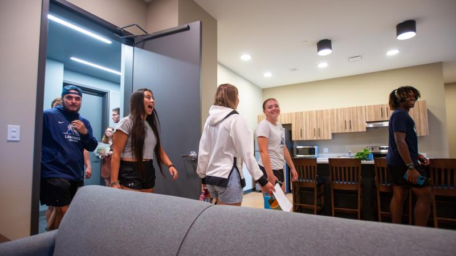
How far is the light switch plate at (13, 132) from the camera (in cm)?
153.6
